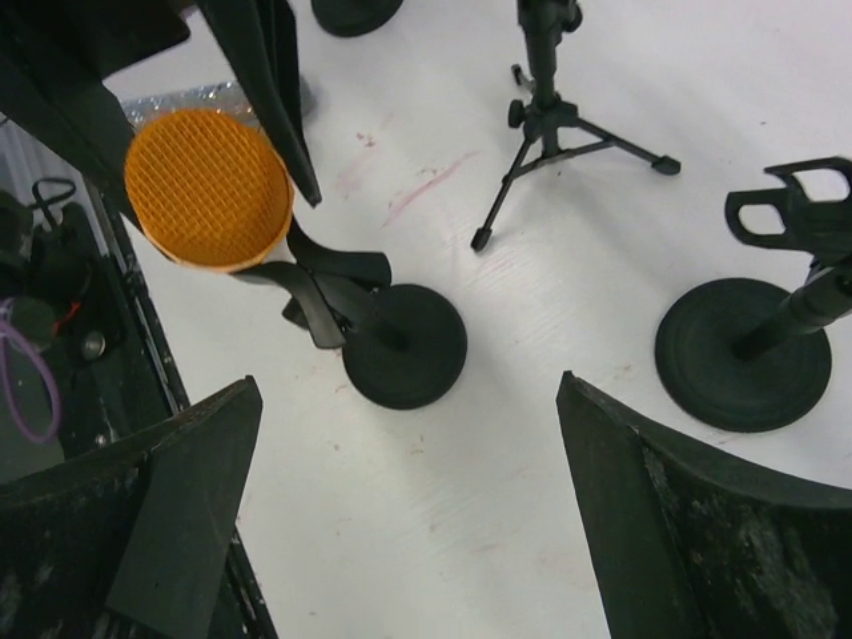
### Estimate the camera's range to the black clip-topped stand at 743,353.
363mm

### teleop check: sideways distance from claw to the tripod stand at 542,19?
Right: 73mm

### Distance the end effector must still advance to draw level with the tripod stand at 542,19?
245mm

